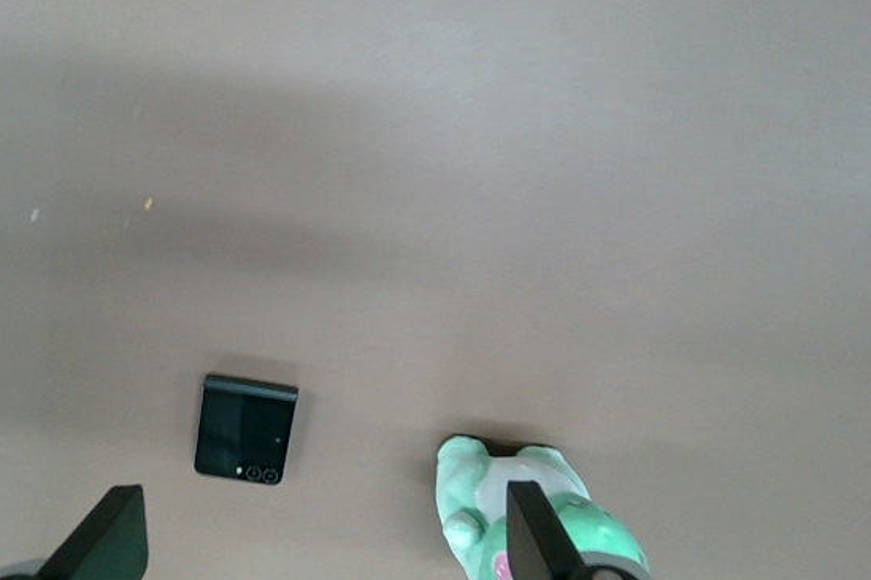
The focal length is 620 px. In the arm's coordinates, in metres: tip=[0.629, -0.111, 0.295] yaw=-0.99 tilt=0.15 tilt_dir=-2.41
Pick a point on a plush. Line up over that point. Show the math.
Plush: pixel (475, 477)
Spot straight below the gripper: (337, 245)
Gap right in the image: about 0.096 m
Gap up in the image: about -0.165 m
Image right, in the arm's axes = (cos(yaw), sin(yaw)) = (cos(-0.99), sin(-0.99)) = (0.549, -0.836)
Image up, in the arm's axes = (-sin(yaw), cos(yaw)) = (0.836, 0.549)
Move = gap right * image right + gap up * image up = 0.096 * (0.549, -0.836) + (-0.165) * (0.836, 0.549) = (-0.085, -0.171) m
Target = tip + move = (0.629, -0.111) + (-0.085, -0.171) = (0.544, -0.282) m
Length of the move = sqrt((-0.085)^2 + (-0.171)^2) = 0.191 m
Lined up to begin with (within 0.02 m)? 0.191 >= 0.02, so no
